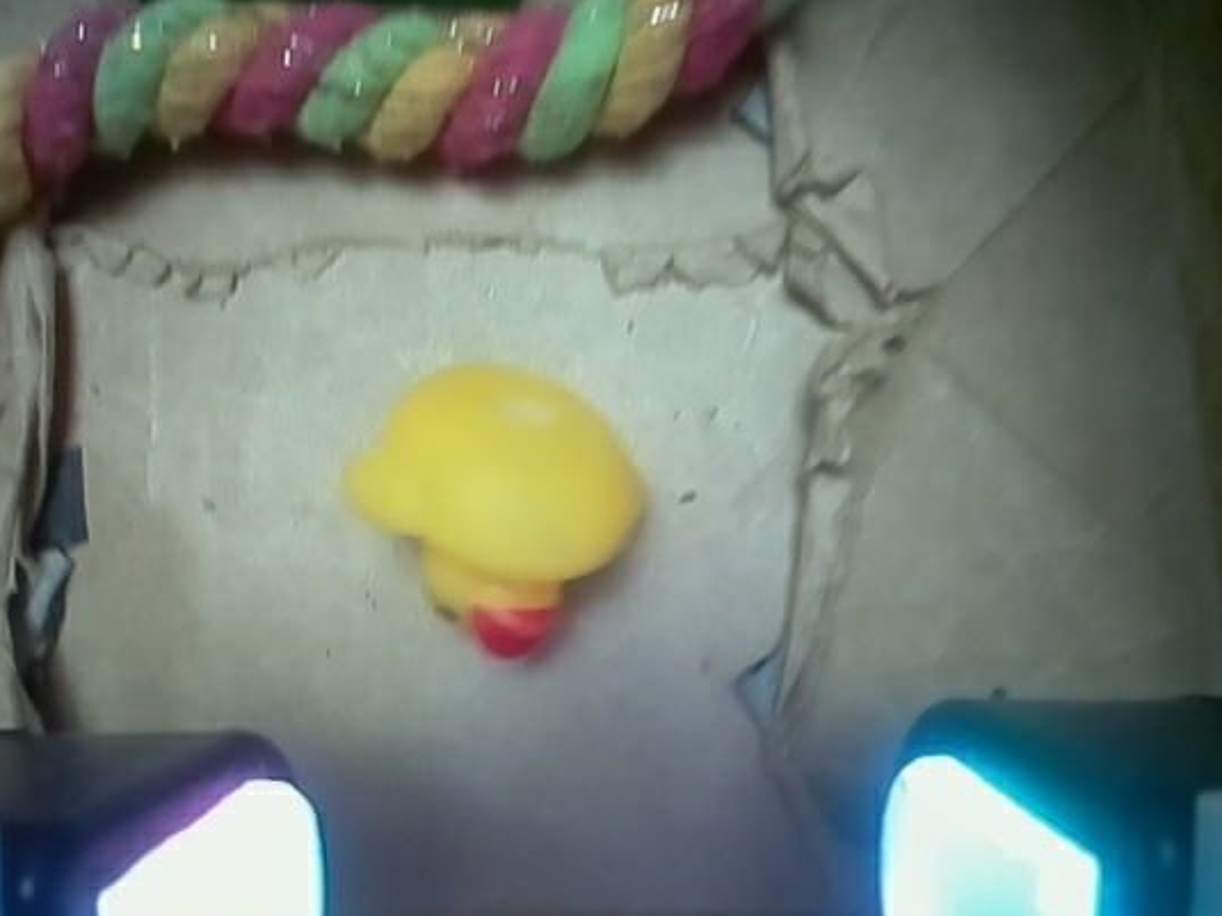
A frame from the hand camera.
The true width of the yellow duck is 3 centimetres.
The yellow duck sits 9 centimetres from the camera.
